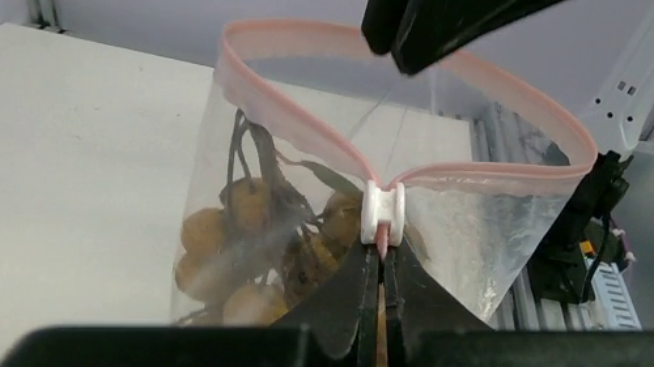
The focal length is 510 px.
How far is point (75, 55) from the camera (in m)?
0.71
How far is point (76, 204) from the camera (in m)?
0.51
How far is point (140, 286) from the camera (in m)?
0.45
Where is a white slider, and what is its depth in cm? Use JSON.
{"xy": [381, 213], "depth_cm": 12.4}
